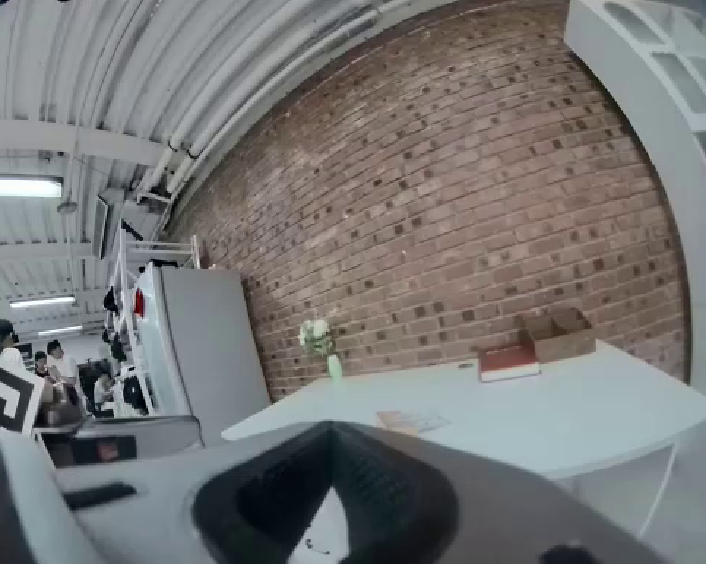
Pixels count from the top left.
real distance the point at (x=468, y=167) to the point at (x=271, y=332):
129 cm
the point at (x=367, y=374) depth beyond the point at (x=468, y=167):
16 cm
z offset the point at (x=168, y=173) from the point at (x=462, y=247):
65 cm
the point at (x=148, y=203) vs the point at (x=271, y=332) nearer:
the point at (x=271, y=332)
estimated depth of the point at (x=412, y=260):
89 cm
